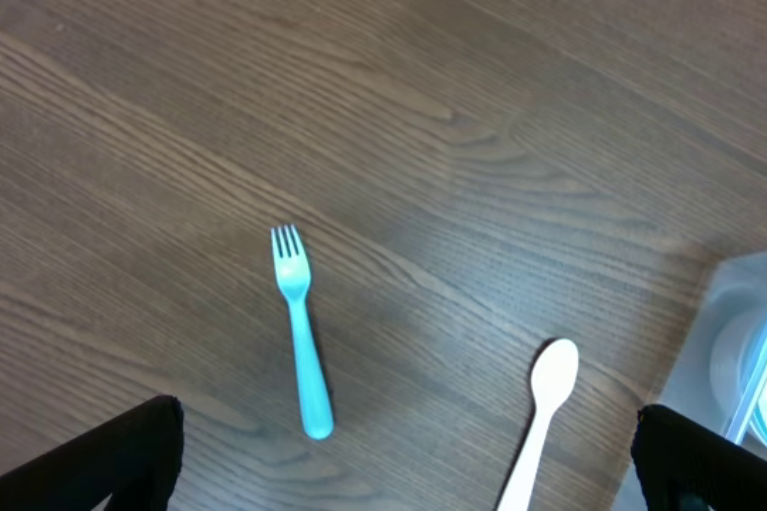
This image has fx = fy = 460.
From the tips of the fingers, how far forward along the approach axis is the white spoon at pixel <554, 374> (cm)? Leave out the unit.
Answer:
20.2
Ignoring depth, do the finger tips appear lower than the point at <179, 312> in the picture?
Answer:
Yes
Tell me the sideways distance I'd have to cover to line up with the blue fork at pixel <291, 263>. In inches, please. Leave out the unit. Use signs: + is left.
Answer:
+3.5
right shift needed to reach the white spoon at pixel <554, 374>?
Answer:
Yes
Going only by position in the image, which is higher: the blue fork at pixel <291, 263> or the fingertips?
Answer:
The blue fork at pixel <291, 263>
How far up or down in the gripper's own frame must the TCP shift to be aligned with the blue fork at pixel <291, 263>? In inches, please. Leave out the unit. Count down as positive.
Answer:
+3.3
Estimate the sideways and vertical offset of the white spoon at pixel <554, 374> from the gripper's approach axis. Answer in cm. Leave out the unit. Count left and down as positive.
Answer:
[-10.7, +16.0]
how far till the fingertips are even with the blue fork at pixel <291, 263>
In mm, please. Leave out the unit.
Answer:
235
